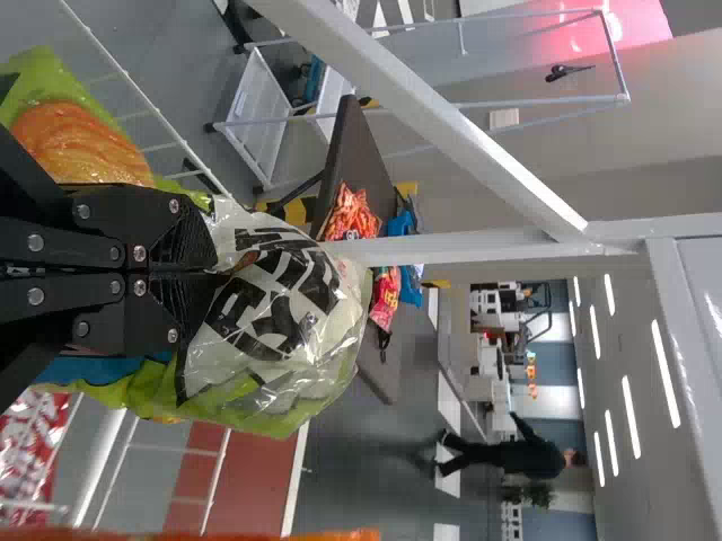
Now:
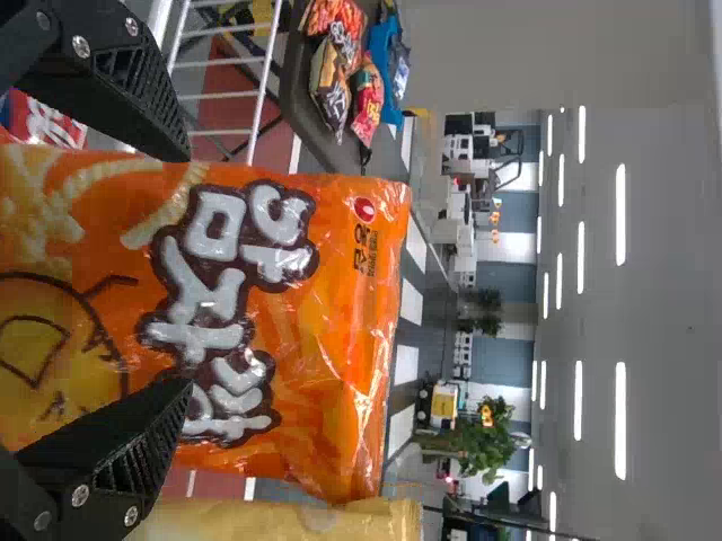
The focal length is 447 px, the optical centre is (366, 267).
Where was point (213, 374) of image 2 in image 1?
out of view
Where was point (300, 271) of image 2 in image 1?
out of view
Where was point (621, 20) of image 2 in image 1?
[622, 203]
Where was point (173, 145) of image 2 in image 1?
moved
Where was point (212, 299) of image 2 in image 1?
out of view
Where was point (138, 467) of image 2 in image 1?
on the gripper
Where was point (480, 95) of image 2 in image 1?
[497, 267]
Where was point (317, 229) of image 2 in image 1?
out of view
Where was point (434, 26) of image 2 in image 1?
[448, 212]
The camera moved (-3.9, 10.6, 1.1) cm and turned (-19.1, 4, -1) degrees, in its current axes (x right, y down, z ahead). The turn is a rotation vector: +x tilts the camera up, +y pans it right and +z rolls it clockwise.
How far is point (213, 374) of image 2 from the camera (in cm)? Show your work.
In image 1: out of view, so can't triangulate
Depth ≈ 18.9 cm
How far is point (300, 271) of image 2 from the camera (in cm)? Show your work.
In image 1: out of view, so can't triangulate
Depth ≈ 19.9 cm
